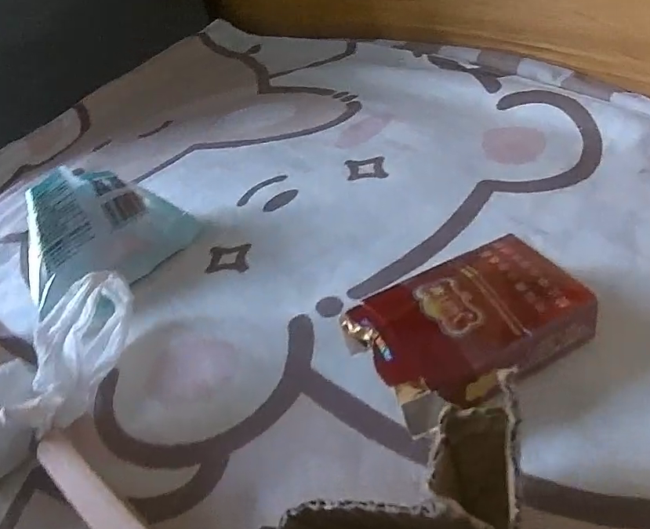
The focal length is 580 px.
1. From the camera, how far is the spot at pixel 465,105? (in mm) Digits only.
375
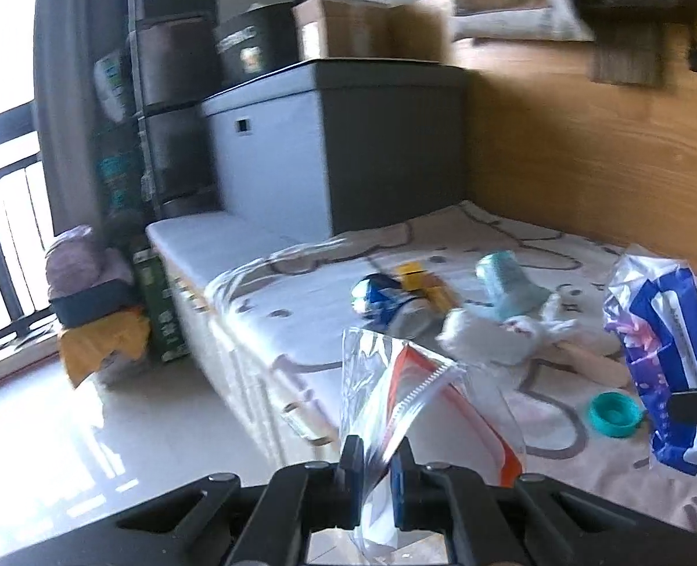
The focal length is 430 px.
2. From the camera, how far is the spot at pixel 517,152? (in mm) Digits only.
798
